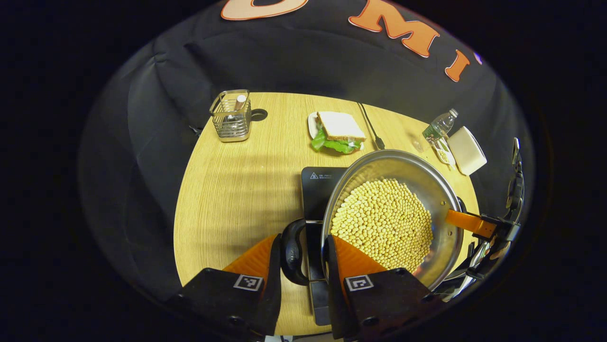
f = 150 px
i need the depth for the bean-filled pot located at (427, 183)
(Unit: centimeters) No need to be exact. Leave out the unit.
19
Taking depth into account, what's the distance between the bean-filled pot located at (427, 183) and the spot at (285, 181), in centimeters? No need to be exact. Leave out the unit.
23
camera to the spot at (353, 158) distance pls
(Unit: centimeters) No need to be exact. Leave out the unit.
28
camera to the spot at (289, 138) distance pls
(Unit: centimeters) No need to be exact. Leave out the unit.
28
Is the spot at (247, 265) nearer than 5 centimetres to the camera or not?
no
